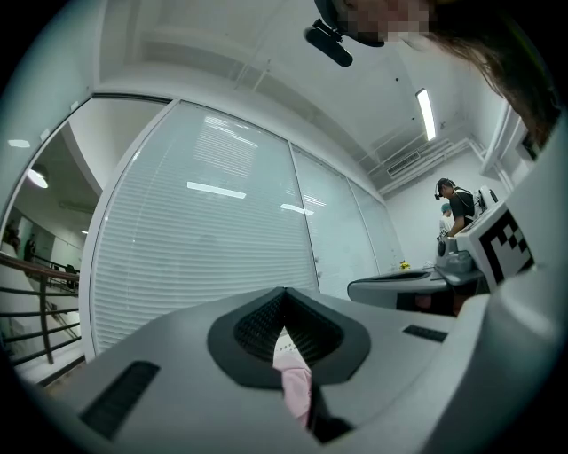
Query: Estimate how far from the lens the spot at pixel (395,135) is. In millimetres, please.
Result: 2209 millimetres
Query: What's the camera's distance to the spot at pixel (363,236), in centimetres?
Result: 142.0 centimetres
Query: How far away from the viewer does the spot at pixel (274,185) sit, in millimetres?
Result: 875 millimetres
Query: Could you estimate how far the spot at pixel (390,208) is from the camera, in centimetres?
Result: 323.6 centimetres
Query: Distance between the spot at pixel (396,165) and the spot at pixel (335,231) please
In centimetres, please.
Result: 344.2 centimetres
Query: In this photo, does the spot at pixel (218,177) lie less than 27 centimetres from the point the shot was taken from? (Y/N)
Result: N
